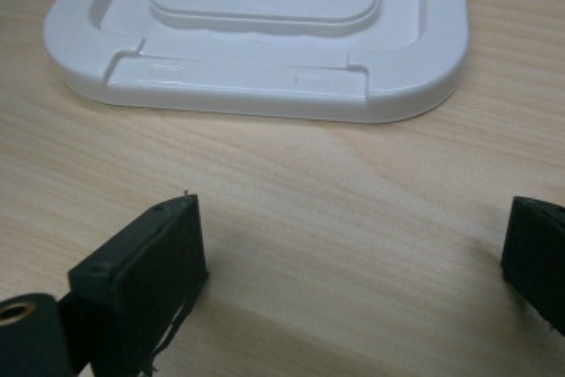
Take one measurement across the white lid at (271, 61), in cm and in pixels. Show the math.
Actual span ≈ 14.7 cm
Edge pixels: (55, 61), (463, 61)
Span in the image = 463 - 55 = 408 px
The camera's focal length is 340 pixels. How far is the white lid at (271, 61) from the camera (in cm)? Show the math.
Distance from the camera = focal length × actual span / span in the image = 340 × 14.7 / 408 = 12.2 cm
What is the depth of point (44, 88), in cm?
13.4
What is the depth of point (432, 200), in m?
0.110
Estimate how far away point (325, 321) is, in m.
0.093
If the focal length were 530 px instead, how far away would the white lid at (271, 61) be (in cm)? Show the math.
Distance from the camera = focal length × actual span / span in the image = 530 × 14.7 / 408 = 19.1 cm
